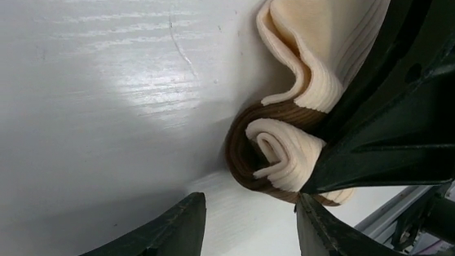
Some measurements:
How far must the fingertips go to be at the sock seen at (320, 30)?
9.0 centimetres
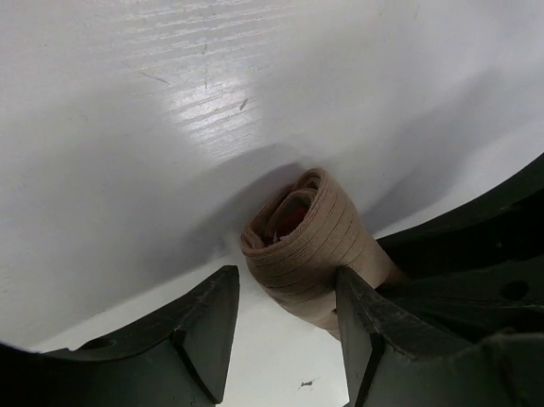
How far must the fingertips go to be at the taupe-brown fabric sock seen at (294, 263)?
1.3 centimetres
